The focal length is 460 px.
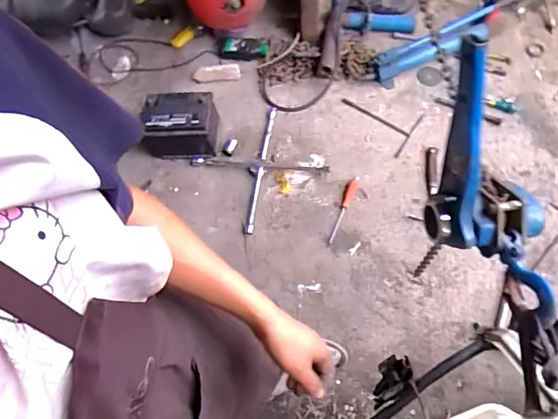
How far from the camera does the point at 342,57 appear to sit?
1957 millimetres

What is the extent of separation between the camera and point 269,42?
2027 millimetres

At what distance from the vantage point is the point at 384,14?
2097 mm

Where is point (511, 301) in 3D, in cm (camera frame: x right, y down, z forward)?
(33.9, 13.5, 66.7)

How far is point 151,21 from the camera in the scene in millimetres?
1999

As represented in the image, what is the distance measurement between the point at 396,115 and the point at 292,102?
43.1 cm

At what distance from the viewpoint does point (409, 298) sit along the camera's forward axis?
1527 millimetres

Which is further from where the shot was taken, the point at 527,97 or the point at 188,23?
the point at 188,23

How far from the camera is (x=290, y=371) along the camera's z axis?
1.788ft

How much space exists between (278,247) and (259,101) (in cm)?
65.5

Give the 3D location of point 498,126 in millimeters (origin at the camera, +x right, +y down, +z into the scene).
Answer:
(864, -326, 1802)

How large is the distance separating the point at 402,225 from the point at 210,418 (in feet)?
4.106

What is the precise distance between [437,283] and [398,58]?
944 mm

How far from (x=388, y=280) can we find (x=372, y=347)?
23.2 centimetres

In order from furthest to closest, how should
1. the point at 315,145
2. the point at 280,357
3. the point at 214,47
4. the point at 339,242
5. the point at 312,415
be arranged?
the point at 214,47 > the point at 315,145 > the point at 339,242 > the point at 312,415 > the point at 280,357

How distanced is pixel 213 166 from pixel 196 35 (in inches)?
26.99

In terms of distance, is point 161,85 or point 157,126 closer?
point 157,126

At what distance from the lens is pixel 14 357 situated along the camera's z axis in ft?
0.711

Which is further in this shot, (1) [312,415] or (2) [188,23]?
(2) [188,23]

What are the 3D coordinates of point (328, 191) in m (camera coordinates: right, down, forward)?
(0.188, -0.068, 1.725)

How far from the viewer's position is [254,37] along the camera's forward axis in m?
2.032

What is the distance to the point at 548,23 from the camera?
2.034 m

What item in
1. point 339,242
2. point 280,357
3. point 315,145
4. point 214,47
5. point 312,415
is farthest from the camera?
point 214,47
